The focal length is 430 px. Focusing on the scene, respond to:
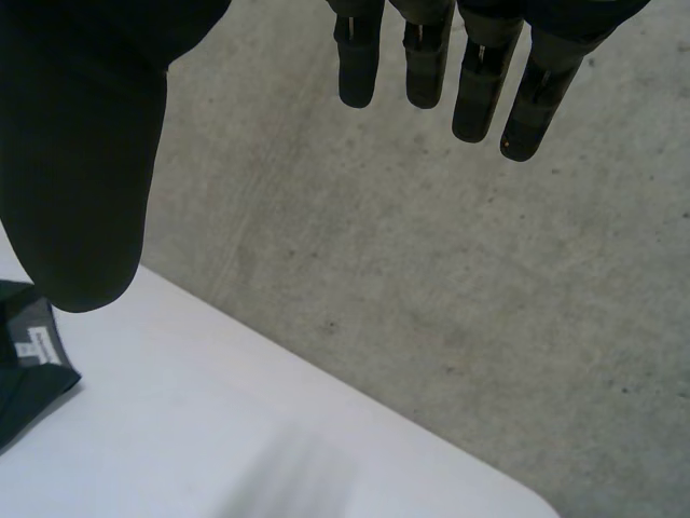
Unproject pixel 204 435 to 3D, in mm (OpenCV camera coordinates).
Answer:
(-144, 190, 445)

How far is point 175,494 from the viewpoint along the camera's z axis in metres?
0.36

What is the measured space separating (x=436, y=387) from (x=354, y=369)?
0.447ft

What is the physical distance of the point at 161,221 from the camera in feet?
2.46

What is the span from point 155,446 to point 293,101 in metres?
0.52

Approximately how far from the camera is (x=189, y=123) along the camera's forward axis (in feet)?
2.36

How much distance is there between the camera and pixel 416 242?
666 millimetres

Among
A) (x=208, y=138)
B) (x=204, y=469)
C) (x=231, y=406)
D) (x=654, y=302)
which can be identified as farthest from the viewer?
(x=208, y=138)

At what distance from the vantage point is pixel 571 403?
64.7 cm

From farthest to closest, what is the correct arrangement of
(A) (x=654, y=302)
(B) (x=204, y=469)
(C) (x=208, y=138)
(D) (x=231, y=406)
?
1. (C) (x=208, y=138)
2. (A) (x=654, y=302)
3. (D) (x=231, y=406)
4. (B) (x=204, y=469)

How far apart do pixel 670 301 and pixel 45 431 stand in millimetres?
766

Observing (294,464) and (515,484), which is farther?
(515,484)

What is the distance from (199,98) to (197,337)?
39.3 cm

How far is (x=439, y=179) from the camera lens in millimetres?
647

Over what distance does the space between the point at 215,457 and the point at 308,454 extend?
0.12 meters

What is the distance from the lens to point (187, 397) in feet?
1.60

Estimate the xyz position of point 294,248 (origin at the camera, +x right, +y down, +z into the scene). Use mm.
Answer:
(-77, -11, 707)

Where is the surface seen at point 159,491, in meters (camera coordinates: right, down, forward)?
(-0.155, 0.201, 0.358)

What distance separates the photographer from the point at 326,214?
0.69m

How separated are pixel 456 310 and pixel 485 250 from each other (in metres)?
0.10

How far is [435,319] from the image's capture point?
0.67m

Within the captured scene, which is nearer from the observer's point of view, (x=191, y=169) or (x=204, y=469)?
(x=204, y=469)

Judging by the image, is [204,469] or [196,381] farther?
[196,381]
